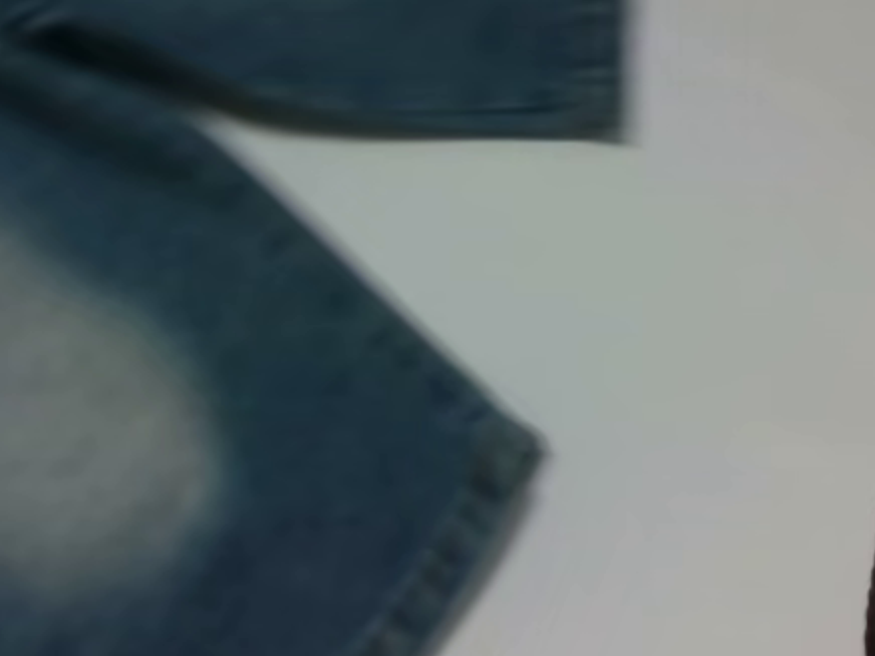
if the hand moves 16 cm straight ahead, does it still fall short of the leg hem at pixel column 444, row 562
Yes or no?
Yes

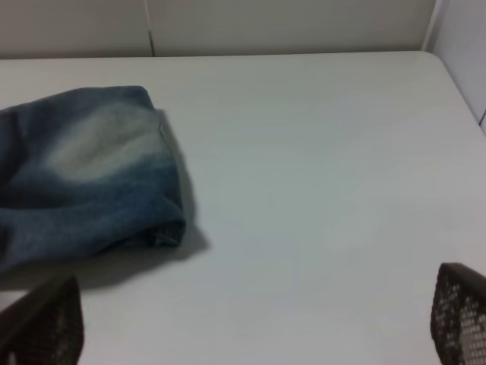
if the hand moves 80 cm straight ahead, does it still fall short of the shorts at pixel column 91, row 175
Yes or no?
No

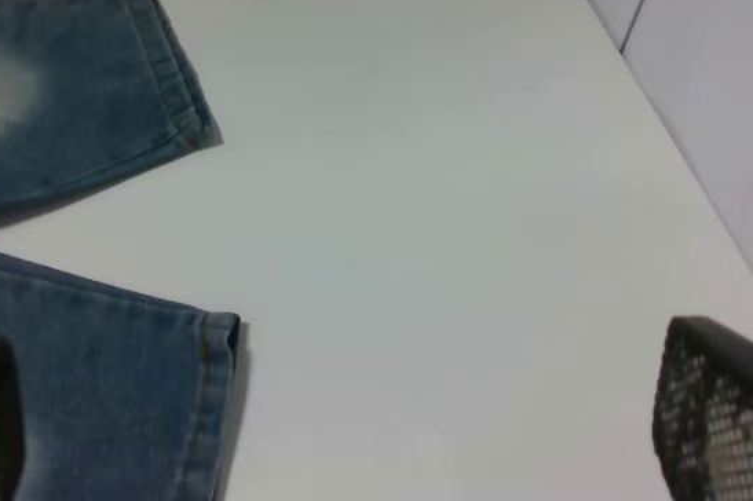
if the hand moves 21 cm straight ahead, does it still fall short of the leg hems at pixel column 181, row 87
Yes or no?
Yes

